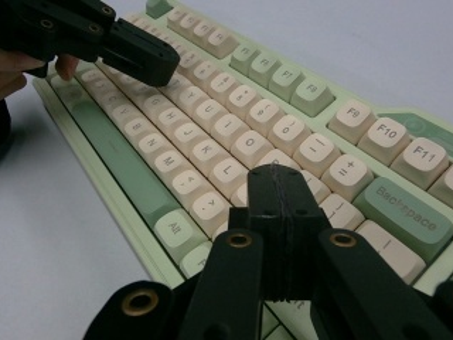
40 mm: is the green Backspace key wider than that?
No
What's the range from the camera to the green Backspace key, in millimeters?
123
